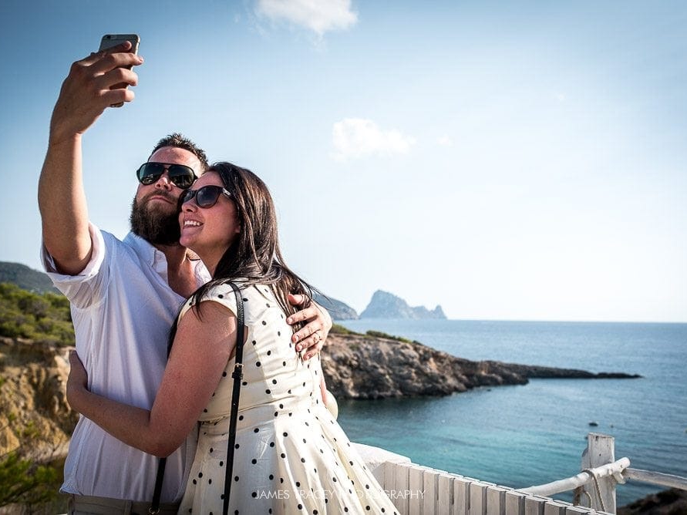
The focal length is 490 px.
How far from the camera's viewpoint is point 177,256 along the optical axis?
265cm

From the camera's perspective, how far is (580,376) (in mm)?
76712

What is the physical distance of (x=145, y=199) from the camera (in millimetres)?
2644

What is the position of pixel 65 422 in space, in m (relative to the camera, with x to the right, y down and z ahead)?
(-10.05, 5.97, 17.49)

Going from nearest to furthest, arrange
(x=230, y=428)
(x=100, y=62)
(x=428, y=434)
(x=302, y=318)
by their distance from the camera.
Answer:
(x=100, y=62) → (x=230, y=428) → (x=302, y=318) → (x=428, y=434)

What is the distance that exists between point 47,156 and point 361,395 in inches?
1762

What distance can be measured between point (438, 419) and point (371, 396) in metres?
6.34

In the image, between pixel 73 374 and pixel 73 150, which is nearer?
pixel 73 150

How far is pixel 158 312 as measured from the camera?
213cm

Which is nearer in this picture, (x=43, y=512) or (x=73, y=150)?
(x=73, y=150)

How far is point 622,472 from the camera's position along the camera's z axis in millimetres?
4346

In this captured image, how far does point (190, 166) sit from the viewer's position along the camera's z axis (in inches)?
108

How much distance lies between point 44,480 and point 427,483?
4520mm

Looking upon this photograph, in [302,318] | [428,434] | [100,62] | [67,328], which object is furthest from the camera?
[428,434]

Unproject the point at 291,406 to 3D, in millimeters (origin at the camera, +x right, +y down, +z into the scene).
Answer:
(-204, 580, 1885)

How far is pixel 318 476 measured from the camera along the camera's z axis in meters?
1.81

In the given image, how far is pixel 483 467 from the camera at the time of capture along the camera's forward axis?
3182 cm

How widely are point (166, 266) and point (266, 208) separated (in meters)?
0.61

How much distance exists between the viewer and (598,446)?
4.43 m

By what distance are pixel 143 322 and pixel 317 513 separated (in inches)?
40.7

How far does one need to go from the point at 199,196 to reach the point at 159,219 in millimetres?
574

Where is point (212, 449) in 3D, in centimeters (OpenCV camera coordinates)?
(-49, 73, 183)
